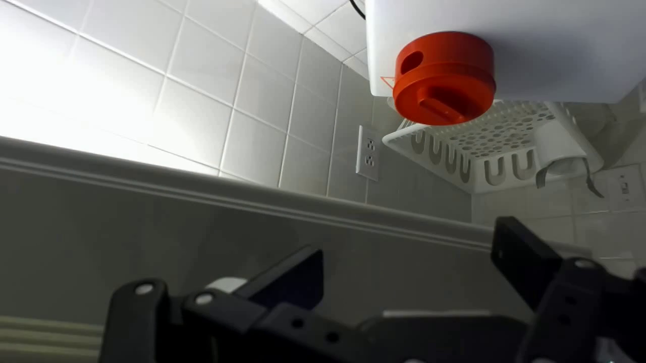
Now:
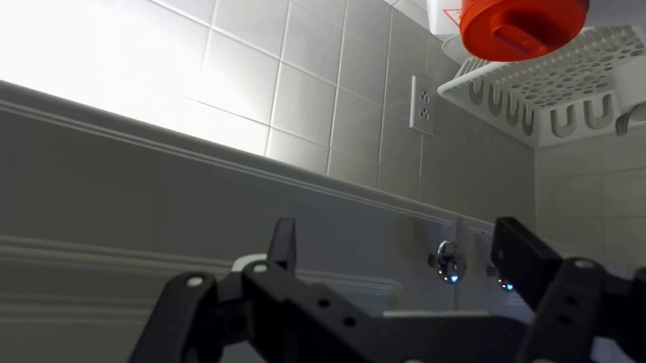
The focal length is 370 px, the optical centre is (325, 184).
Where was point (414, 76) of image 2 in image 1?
[360, 126]
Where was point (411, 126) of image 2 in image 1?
[357, 172]
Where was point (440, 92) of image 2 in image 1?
[385, 141]
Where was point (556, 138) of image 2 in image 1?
[489, 186]
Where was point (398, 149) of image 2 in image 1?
[344, 194]
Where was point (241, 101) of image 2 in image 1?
[192, 145]
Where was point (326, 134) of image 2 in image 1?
[275, 179]
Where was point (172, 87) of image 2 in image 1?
[122, 131]
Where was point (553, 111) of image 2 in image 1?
[486, 161]
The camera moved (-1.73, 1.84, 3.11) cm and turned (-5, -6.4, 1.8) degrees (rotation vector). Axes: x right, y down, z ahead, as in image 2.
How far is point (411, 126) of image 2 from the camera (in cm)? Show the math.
In image 1: (357, 172)
Lens distortion: small
With the camera's turn undone = (357, 172) rotated by (5, 6.4, -1.8) degrees = (399, 137)
Shift in x = 399 - 411 = -12 px
Pixels from centre = 399 - 325 = 74 px
Depth = (focal length * move right - pixels from centre * move ahead) / shift = (370 * (-1.73) - 74 * 3.11) / (-12) = (-640.1 - 230.14) / (-12) = -870.24 / (-12) = 72.5 cm
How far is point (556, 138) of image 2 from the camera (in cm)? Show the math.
In image 1: (489, 186)
Lens distortion: small
With the camera's turn undone = (489, 186) rotated by (5, 6.4, -1.8) degrees = (542, 147)
Shift in x = 542 - 556 = -14 px
Pixels from centre = 542 - 325 = 217 px
Depth = (focal length * move right - pixels from centre * move ahead) / shift = (370 * (-1.73) - 217 * 3.11) / (-14) = (-640.1 - 674.87) / (-14) = -1314.97 / (-14) = 93.9 cm
